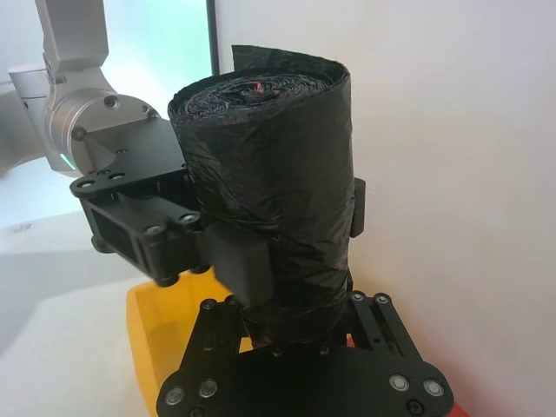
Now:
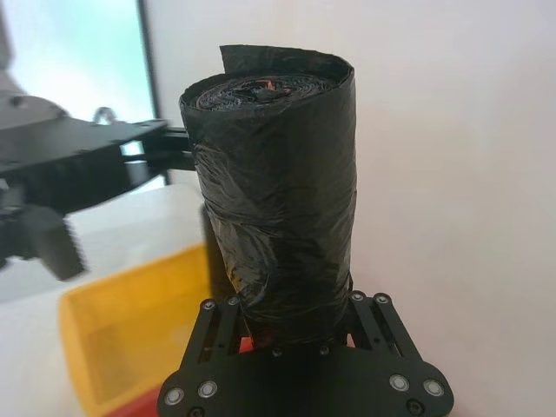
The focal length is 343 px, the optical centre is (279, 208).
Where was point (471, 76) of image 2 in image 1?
out of view
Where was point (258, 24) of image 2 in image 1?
[339, 21]
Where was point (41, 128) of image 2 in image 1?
[135, 128]
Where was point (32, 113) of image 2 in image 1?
[126, 114]
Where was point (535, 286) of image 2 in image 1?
out of view
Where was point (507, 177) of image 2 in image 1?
out of view
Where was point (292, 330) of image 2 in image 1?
on the gripper
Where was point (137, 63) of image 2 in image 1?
[204, 61]
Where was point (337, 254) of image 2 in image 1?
on the gripper
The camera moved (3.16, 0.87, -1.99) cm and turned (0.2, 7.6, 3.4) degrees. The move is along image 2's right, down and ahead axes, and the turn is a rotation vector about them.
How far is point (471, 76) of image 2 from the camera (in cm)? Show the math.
Same point in image 1: out of view, so can't triangulate
Depth: about 22.4 cm
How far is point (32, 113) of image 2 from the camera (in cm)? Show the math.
Same point in image 1: (126, 114)
Lens distortion: small
Without the rotation = (126, 114) rotated by (-0.2, -7.6, -3.4) degrees = (62, 120)
Shift in x = 62 - 32 = 30 px
Pixels from centre = 62 - 279 = -217 px
Depth = (focal length * move right - pixels from centre * move ahead) / shift = (343 * 3.16 - (-217) * (-1.99)) / 30 = (1083.88 - 431.83) / 30 = 652.05 / 30 = 21.7 cm
